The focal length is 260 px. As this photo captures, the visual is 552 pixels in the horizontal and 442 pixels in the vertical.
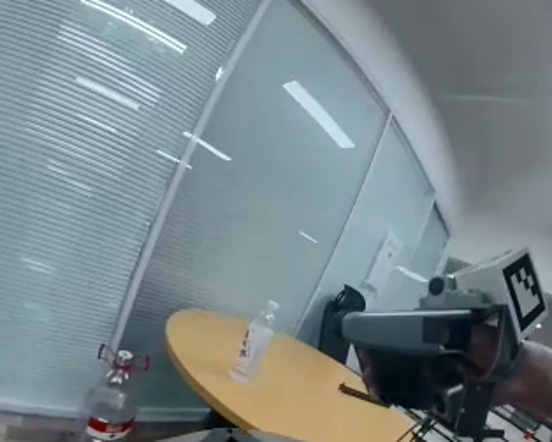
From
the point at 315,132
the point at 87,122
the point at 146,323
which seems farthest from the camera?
the point at 315,132

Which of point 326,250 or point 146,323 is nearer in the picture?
point 146,323

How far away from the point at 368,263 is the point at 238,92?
1.449 m

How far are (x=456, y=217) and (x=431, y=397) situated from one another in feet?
10.929

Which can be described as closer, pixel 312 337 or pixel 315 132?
pixel 315 132

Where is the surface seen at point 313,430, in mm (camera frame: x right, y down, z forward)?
(113, 490, 513)

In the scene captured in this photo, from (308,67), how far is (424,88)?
1262mm

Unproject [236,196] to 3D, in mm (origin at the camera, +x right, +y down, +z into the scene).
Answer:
(-182, -119, 1264)

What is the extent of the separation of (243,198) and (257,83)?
549mm

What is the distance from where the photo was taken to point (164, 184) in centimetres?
106.6

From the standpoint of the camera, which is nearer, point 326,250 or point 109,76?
point 109,76

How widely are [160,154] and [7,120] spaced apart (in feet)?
1.953

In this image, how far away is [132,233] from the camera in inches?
39.41

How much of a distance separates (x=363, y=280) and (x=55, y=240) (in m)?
1.938

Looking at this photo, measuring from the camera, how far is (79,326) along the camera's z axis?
0.868 meters

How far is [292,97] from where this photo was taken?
54.85 inches

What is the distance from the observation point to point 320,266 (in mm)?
1669

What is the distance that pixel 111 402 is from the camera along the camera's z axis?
29.54 inches

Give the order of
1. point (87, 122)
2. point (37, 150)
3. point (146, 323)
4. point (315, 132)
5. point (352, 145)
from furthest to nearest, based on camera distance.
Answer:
point (352, 145), point (315, 132), point (146, 323), point (87, 122), point (37, 150)

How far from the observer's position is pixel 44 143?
2.515ft

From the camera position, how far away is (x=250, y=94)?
1253 millimetres

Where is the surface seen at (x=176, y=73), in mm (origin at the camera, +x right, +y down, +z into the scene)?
(-379, -631, 1045)

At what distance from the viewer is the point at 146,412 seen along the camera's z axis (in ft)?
3.461
